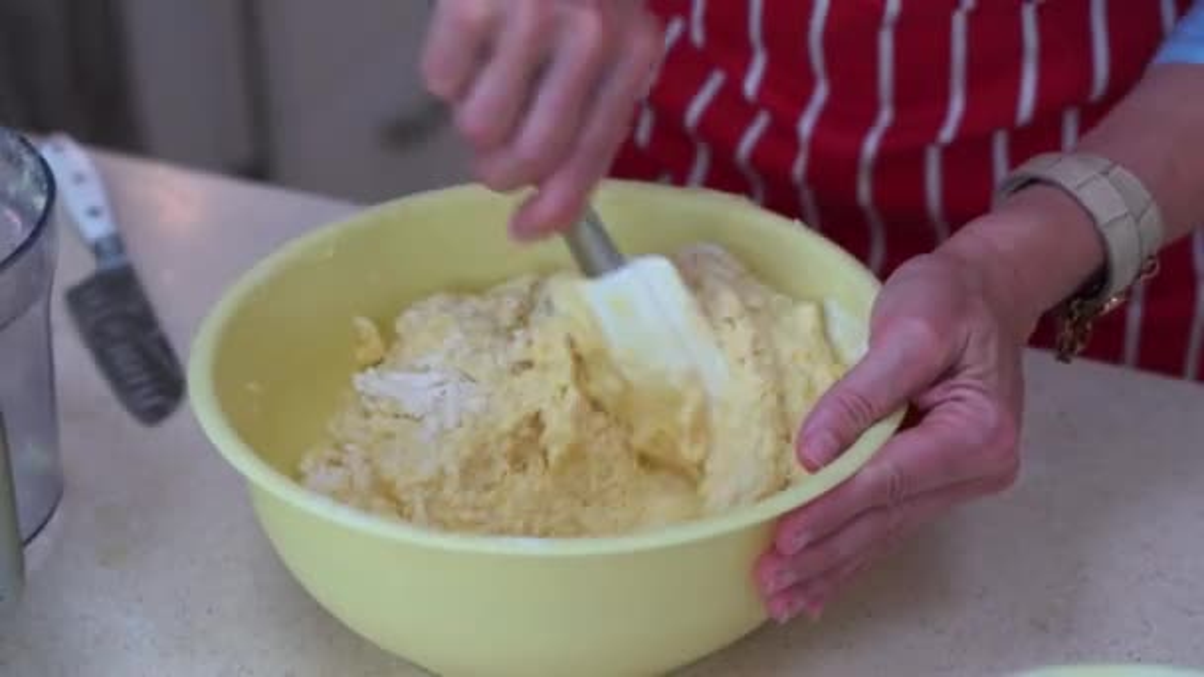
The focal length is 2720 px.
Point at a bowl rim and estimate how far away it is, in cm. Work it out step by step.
Location: (498, 543)
Edge pixels: (189, 383), (884, 442)
Size in the image = √((884 - 189)² + (442 - 383)²) = 697 px
Physical size ≈ 28.5 cm
Depth = focal length · physical size / size in the image = 2720 · 28.5 / 697 = 111.2 cm
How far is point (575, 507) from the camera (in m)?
1.203
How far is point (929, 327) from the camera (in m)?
1.180
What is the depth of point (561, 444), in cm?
120.9
